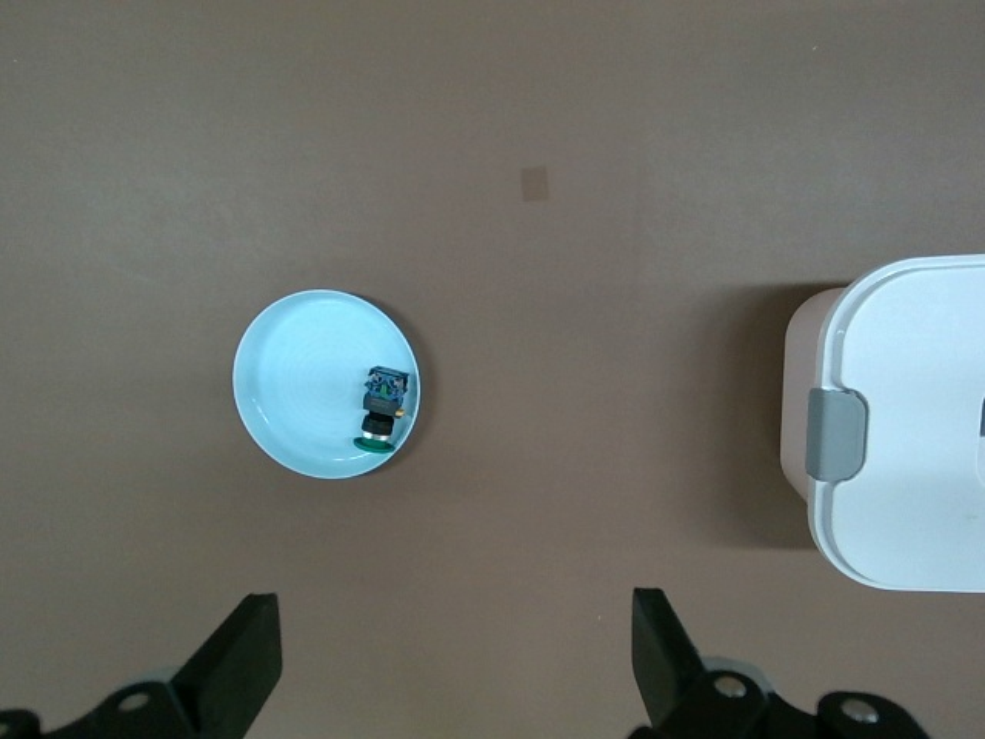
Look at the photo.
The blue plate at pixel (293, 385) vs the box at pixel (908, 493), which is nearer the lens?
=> the box
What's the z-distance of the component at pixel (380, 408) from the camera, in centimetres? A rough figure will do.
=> 56 cm
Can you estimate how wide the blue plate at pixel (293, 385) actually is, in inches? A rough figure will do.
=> 7 in
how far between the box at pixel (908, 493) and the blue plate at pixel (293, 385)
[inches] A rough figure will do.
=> 21 in
